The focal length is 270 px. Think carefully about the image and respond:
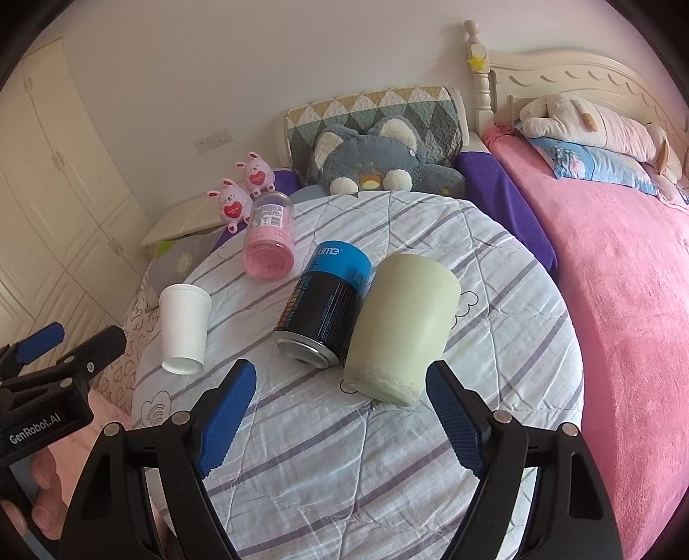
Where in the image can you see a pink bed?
[625,302]

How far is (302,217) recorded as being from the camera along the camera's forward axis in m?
0.427

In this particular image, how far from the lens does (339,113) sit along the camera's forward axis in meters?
0.849

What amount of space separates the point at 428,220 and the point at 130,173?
208.6 centimetres

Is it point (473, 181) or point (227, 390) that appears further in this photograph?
point (473, 181)

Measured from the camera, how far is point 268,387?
247 millimetres

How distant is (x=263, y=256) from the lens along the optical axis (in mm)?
319

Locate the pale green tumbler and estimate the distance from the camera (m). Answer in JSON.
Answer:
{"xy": [403, 328], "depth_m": 0.182}

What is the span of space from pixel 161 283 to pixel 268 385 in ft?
3.784

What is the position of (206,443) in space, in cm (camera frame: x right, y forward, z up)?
(-4.0, 6.4, -4.5)

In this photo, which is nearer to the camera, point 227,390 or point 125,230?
point 227,390

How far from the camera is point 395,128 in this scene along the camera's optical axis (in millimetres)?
754

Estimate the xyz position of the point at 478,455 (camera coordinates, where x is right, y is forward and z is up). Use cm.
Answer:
(4.1, 6.1, -4.7)

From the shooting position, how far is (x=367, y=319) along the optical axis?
0.197 m

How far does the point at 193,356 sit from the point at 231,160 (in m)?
1.356

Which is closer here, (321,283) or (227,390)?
(227,390)

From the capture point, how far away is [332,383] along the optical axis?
0.772 feet

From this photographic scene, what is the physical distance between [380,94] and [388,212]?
802mm

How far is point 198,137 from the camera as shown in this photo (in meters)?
1.136
